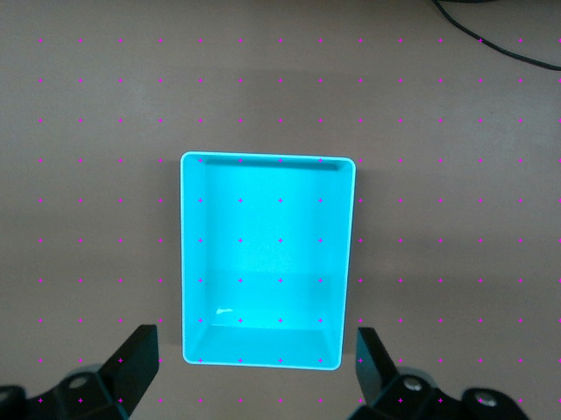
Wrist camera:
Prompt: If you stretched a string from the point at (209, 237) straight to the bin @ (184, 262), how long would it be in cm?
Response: Roughly 9.9 cm in a straight line.

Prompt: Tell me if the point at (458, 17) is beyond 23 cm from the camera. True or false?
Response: True

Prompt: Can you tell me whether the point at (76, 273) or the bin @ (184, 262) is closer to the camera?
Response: The bin @ (184, 262) is closer.

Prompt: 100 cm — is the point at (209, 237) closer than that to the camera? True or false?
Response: True

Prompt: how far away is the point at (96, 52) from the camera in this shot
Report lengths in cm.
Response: Roughly 53.1 cm.

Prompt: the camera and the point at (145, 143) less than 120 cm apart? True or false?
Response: True

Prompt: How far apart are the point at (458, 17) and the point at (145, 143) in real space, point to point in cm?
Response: About 52.5 cm.

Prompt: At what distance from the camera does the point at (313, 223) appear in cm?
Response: Maybe 55.8 cm.

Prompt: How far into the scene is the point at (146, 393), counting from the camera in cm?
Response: It's about 61.4 cm away.

